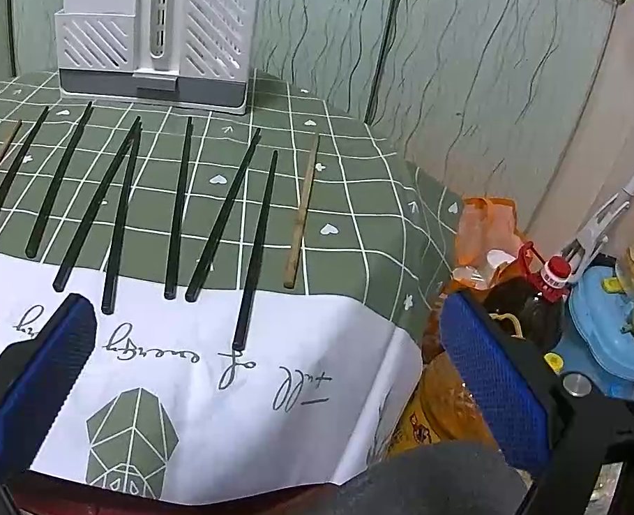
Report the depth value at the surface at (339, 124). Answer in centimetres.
Approximately 51.3 cm.

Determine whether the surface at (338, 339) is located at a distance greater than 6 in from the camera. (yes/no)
yes

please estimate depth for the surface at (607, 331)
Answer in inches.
Roughly 24.2 in from the viewpoint.

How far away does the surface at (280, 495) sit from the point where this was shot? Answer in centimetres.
It's roughly 31.7 cm from the lens.

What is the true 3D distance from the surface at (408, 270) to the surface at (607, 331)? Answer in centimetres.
It's about 50.6 cm.

